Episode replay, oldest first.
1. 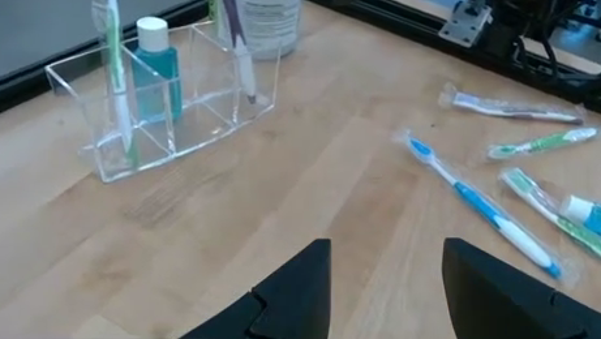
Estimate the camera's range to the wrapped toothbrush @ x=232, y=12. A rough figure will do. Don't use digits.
Thirty-eight centimetres

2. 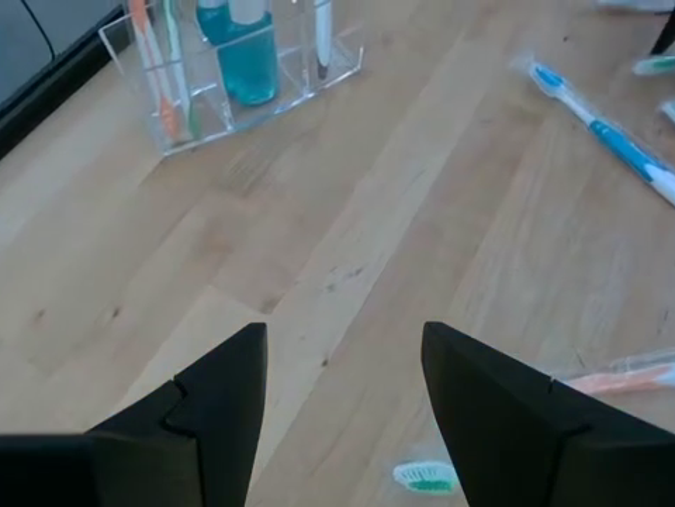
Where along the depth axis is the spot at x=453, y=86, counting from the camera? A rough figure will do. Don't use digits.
Thirty-eight centimetres

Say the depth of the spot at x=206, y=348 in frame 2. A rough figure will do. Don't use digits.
Twenty-seven centimetres

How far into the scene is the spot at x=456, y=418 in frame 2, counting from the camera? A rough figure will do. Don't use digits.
Nine centimetres

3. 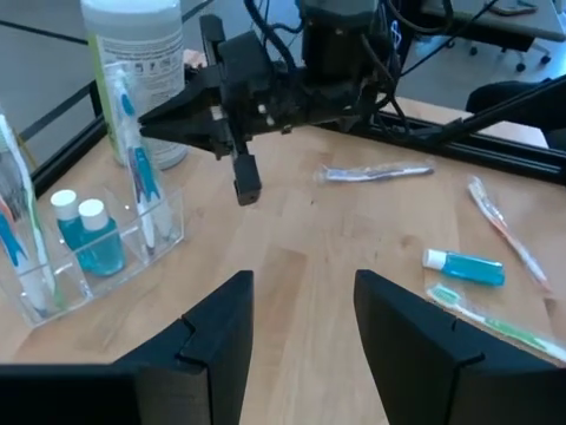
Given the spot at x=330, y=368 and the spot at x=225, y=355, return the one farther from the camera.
The spot at x=330, y=368

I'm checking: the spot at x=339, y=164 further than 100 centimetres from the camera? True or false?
False

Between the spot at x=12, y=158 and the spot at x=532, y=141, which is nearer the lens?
The spot at x=12, y=158

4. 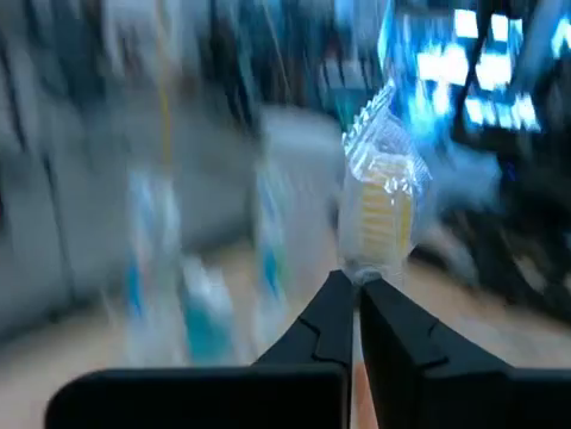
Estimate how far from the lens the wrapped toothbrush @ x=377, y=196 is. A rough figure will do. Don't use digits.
Twelve centimetres

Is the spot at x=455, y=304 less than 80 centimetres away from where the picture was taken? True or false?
True

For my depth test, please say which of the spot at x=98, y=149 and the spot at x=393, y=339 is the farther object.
The spot at x=98, y=149

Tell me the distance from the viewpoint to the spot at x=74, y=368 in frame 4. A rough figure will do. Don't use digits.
Thirty-eight centimetres

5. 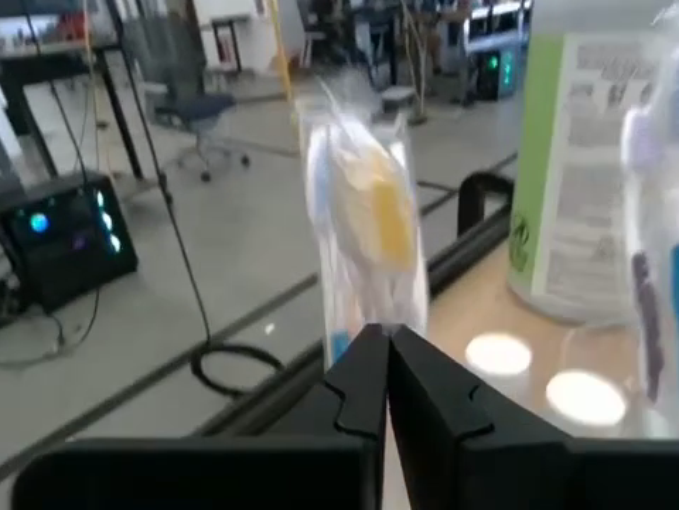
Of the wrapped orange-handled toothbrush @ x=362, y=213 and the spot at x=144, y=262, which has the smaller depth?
The wrapped orange-handled toothbrush @ x=362, y=213

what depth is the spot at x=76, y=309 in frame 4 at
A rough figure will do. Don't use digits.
Forty-five centimetres

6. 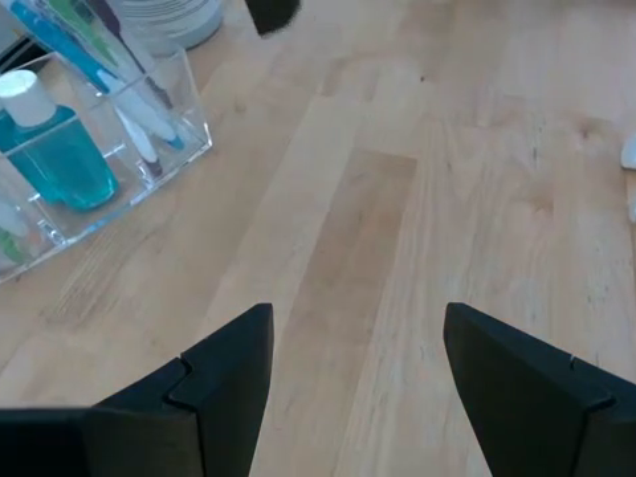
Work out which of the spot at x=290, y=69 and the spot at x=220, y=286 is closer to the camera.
The spot at x=220, y=286

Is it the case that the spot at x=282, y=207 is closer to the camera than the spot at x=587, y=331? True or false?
False

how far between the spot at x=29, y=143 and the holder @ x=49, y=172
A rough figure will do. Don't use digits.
Three centimetres

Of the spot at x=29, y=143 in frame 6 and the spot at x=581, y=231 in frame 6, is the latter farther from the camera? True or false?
True

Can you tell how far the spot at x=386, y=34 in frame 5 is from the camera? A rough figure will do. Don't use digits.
Four hundred forty-two centimetres

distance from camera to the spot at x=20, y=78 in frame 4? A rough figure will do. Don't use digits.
Two hundred seventy-nine centimetres

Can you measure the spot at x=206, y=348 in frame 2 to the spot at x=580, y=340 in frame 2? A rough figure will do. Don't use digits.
Twenty-three centimetres

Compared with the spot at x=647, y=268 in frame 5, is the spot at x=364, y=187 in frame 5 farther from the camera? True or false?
False

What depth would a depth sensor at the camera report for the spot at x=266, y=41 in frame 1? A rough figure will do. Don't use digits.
Fifty centimetres

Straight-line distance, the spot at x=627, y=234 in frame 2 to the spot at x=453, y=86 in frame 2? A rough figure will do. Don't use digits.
Seventeen centimetres

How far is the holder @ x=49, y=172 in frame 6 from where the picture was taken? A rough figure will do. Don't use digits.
Twenty-four centimetres

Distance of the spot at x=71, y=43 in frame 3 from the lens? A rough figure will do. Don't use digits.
Two hundred sixty-two centimetres

